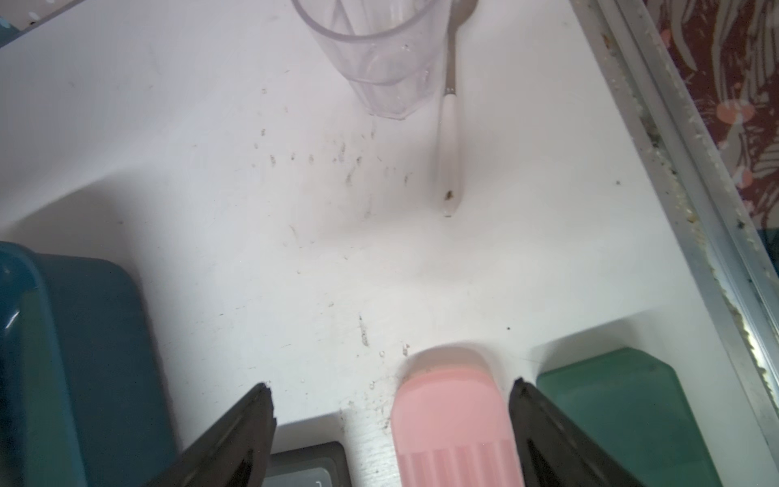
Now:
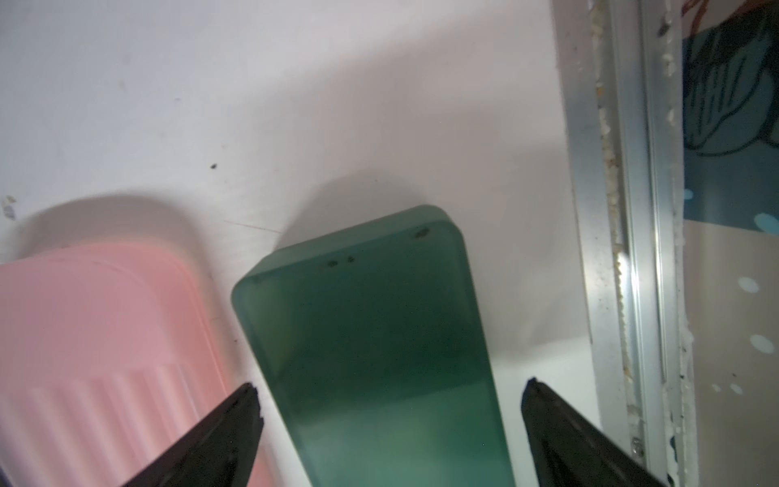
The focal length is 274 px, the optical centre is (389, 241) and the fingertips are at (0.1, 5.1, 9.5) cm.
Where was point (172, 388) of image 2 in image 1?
[500, 455]
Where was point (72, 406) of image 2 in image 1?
[446, 464]
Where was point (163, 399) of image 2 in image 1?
[495, 462]
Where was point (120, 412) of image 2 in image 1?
[471, 470]
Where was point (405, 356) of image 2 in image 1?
[649, 442]
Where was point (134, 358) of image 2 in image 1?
[480, 434]
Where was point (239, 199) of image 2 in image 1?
[520, 345]
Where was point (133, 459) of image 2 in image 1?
out of view
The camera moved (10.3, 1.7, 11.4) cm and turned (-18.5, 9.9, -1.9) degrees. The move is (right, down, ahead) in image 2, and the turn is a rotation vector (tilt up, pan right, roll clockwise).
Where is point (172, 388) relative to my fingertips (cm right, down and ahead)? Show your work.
Match in image 1: (500, 455)
Lens distortion: small
Without the rotation = (500, 455) rotated by (18.5, -9.9, 1.9) degrees = (430, 334)
Disparity in x = 430 - 172 = 258 px
Pixels from centre = 430 - 389 = 41 px
Depth = (focal length * move right - pixels from centre * move ahead) / disparity = (274 * 10.3 - 41 * 11.4) / 258 = (2822.2 - 467.4) / 258 = 2354.8 / 258 = 9.1 cm
Right of the camera ≈ -7.3 cm
Down from the camera ≈ 4.6 cm
Offset = (right, down, depth) - fingertips = (-7.3, 4.6, 9.1) - (0.1, 5.1, 9.5) = (-7.4, -0.5, -0.4) cm
Would closing now pinch that exact spot? no
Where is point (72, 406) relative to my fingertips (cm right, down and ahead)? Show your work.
Match in image 1: (446, 464)
Lens distortion: small
Without the rotation = (446, 464) rotated by (18.5, -9.9, 1.9) degrees = (387, 343)
Disparity in x = 387 - 72 = 315 px
Pixels from centre = 387 - 389 = -2 px
Depth = (focal length * move right - pixels from centre * move ahead) / disparity = (274 * 10.3 - (-2) * 11.4) / 315 = (2822.2 - (-22.8)) / 315 = 2845 / 315 = 9.0 cm
Right of the camera ≈ -10.5 cm
Down from the camera ≈ 5.1 cm
Offset = (right, down, depth) - fingertips = (-10.5, 5.1, 9.0) - (0.1, 5.1, 9.5) = (-10.6, 0.0, -0.5) cm
Would closing now pinch that exact spot? no
